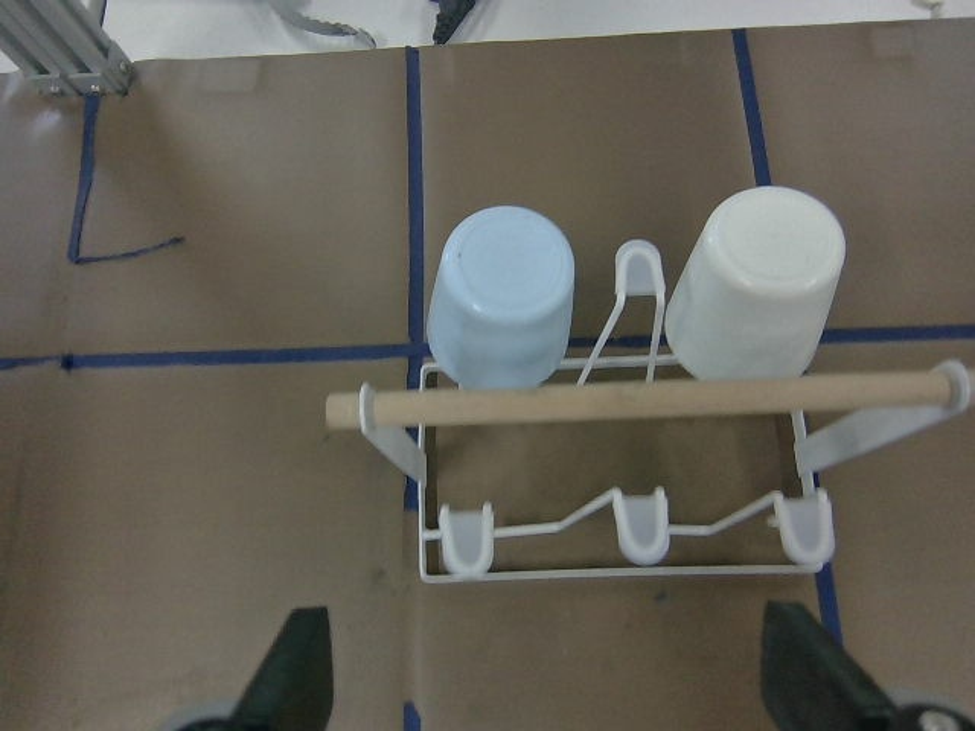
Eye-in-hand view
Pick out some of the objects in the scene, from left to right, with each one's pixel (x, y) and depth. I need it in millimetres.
- white cup: [500, 317], 291 mm
- wooden rod: [683, 398], 265 mm
- white cup: [753, 296], 303 mm
- white cup rack: [835, 419], 424 mm

